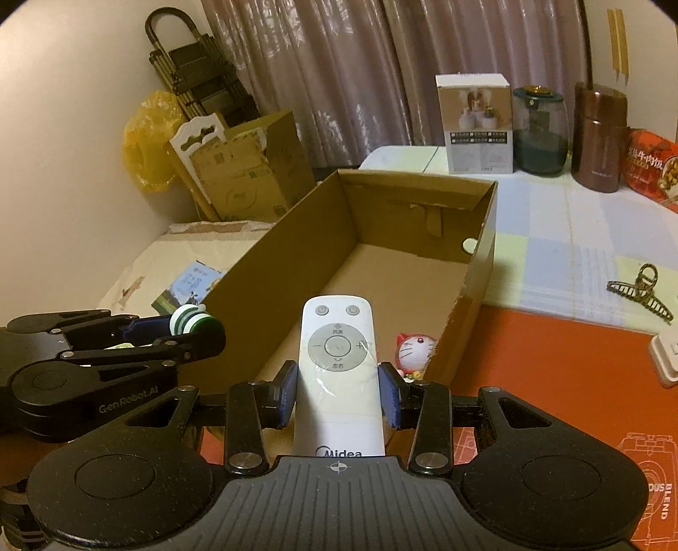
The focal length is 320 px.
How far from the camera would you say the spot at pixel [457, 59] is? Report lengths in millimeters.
1053 millimeters
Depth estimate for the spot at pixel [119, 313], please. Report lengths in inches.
43.4 inches
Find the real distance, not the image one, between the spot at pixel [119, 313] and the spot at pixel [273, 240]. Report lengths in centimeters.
114.9 centimeters
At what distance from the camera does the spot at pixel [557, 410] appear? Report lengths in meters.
0.240 meters
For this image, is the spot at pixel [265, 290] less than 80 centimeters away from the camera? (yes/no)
yes
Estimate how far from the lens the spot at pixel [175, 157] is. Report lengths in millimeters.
1152 millimeters
